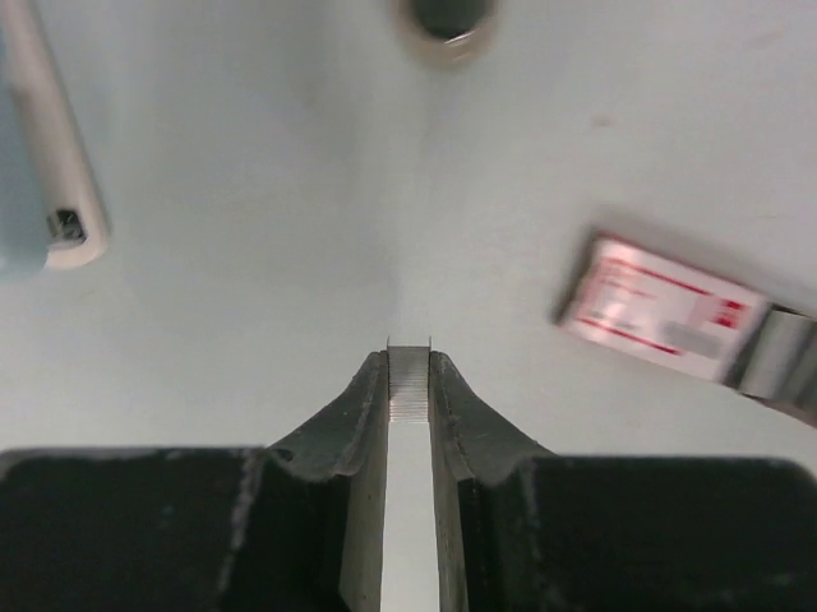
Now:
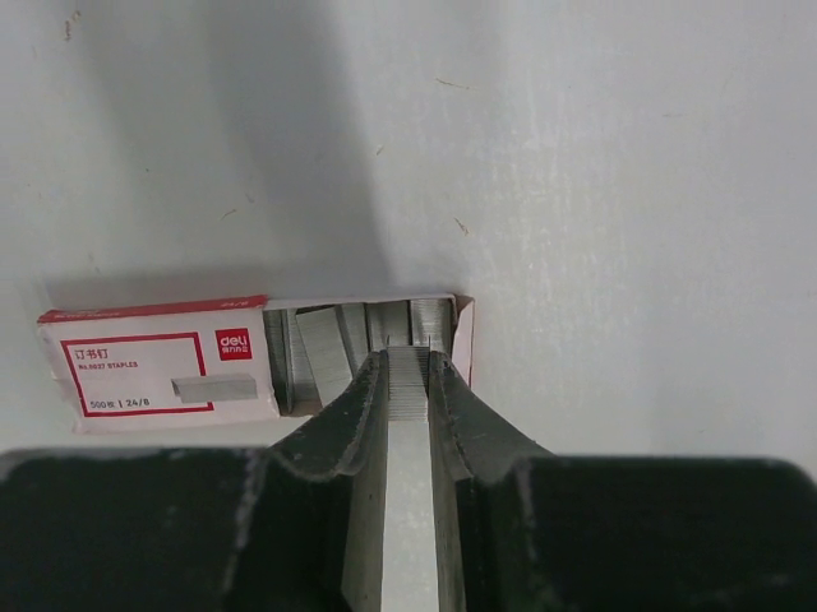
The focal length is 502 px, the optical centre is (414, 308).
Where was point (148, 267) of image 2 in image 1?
[689, 244]
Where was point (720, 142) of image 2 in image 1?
out of view
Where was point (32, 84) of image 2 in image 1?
[710, 86]
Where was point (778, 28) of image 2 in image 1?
out of view
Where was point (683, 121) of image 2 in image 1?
out of view
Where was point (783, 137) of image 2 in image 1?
out of view
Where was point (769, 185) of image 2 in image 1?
out of view
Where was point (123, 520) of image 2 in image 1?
on the gripper
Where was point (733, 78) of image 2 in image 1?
out of view
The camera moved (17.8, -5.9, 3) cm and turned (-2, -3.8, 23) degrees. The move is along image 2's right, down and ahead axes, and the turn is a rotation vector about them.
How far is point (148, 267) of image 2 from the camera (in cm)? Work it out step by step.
Same point in image 1: (689, 244)
Lens distortion: small
Corrected for the turn = (689, 244) rotated by (2, 3.8, -23) degrees = (682, 110)
Parallax in x = 682 - 148 = 534 px
Pixels from centre = 682 - 414 = 268 px
Depth = (focal length * move right - pixels from centre * move ahead) / parallax = (502 * 17.8 - 268 * 3) / 534 = (8935.6 - 804) / 534 = 8131.6 / 534 = 15.2 cm
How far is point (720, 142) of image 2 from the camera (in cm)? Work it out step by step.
Same point in image 1: out of view, so can't triangulate
Depth: about 14.4 cm
